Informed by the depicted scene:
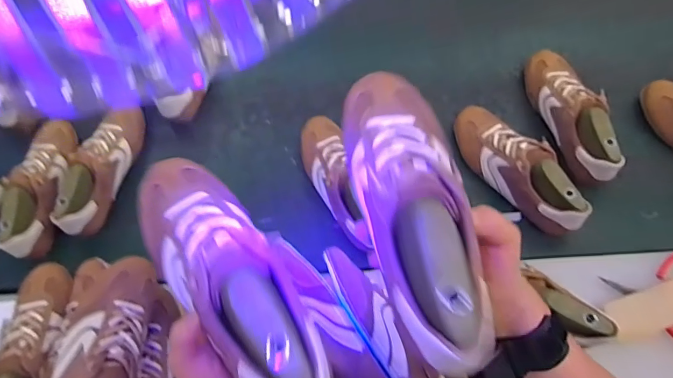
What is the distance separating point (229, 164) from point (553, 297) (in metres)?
0.551

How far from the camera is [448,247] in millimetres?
274

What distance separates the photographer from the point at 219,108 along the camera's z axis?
0.822 meters

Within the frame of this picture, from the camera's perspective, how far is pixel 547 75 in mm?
765

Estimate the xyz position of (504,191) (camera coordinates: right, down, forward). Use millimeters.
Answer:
(279, 5, 714)

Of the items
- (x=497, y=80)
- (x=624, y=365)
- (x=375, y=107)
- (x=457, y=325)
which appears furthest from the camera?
(x=497, y=80)

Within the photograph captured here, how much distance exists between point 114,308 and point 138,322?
3.5cm

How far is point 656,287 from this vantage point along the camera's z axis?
2.025 ft

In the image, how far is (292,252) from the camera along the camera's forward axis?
1.885 ft

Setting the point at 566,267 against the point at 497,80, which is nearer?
the point at 566,267

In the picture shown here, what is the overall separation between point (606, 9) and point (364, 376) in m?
0.934

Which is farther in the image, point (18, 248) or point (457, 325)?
point (18, 248)

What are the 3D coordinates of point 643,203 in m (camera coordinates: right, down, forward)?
(0.511, 0.025, 0.726)

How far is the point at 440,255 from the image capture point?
271 mm

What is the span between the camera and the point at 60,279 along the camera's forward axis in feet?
2.016

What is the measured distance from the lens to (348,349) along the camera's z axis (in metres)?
0.529

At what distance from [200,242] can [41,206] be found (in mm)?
532

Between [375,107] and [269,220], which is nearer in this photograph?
[375,107]

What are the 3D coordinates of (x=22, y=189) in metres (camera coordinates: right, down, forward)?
(-0.521, 0.000, 0.672)

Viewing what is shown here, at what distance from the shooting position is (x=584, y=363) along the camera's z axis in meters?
0.368

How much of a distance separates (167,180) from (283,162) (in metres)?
0.391

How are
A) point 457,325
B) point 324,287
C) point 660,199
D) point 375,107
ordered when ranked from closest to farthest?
point 457,325 → point 375,107 → point 324,287 → point 660,199

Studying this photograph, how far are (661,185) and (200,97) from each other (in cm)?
83.3
